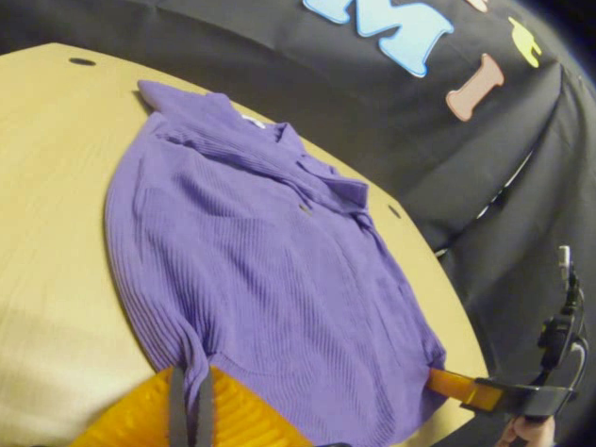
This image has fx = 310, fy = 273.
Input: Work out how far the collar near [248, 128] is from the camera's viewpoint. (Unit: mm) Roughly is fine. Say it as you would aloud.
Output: Four hundred seventy-seven millimetres.
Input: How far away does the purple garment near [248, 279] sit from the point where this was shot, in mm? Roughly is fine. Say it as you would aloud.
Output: Two hundred twenty-four millimetres.
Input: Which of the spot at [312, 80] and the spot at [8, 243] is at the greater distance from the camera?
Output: The spot at [312, 80].
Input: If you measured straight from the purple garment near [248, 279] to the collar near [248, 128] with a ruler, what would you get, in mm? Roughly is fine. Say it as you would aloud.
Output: Three hundred forty-two millimetres.
